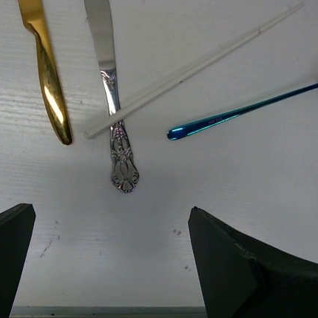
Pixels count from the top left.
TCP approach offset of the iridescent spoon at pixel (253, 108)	15 cm
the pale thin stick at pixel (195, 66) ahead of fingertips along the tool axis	16 cm
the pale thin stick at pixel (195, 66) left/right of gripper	Right
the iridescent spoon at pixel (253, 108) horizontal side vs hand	Right
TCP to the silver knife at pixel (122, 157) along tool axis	10 cm
